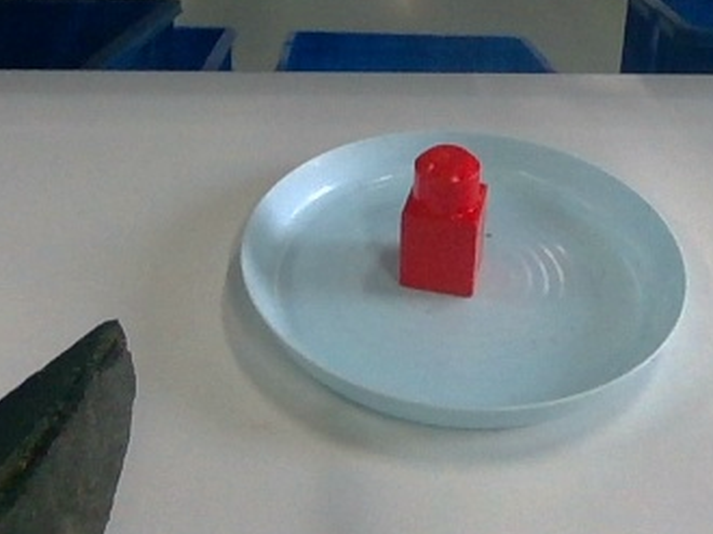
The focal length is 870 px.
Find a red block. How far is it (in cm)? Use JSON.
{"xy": [444, 212], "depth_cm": 34.5}
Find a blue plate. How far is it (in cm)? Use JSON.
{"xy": [577, 299], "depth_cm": 35.9}
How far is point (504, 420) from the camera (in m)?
0.299
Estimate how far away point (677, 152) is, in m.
0.478
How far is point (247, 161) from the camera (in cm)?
44.5
